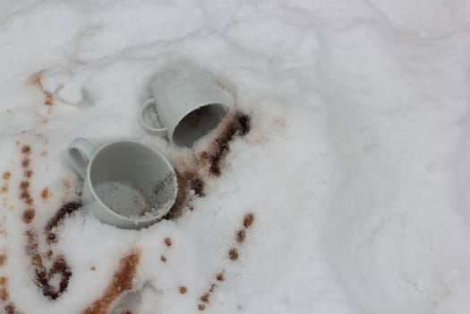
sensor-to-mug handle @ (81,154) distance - 72.5 centimeters
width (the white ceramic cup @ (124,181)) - 8.4 centimeters
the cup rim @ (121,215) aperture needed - 8.3 centimeters
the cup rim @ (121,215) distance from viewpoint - 70.0 centimeters
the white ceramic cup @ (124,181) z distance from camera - 76.7 centimeters
